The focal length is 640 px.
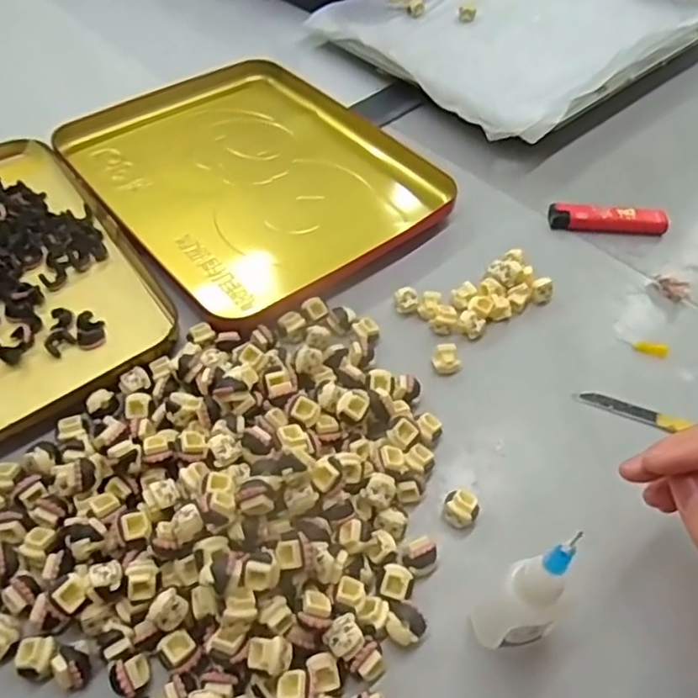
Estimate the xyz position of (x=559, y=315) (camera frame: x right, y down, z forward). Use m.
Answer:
(0.132, -0.021, 0.398)

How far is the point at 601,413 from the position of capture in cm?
35.1

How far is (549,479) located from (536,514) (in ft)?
0.064

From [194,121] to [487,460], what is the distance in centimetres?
35.9

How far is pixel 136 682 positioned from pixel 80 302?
8.68 inches

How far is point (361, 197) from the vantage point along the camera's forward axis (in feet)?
1.477

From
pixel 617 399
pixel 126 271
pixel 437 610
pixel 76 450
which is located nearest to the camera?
pixel 437 610

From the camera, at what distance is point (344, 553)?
0.276 metres

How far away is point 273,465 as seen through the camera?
0.285 m

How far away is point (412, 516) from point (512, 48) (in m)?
0.473

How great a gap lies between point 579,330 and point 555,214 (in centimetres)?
9.6

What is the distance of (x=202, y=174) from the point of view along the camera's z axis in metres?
0.472

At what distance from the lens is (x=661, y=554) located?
0.290 metres

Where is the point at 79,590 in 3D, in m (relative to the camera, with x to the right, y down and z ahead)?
(-0.112, 0.100, 0.264)

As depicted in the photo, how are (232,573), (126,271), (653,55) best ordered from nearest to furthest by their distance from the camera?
(232,573), (126,271), (653,55)

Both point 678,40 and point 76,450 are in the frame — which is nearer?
point 76,450

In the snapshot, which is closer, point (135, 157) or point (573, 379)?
point (573, 379)

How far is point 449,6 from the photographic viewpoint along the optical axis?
64.0cm

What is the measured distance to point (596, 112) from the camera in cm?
50.3

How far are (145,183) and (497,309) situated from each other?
0.267 meters

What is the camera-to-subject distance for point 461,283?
15.60 inches

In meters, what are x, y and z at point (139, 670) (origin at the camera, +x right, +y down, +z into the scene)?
(-0.085, 0.130, 0.256)

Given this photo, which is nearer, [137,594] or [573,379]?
[137,594]
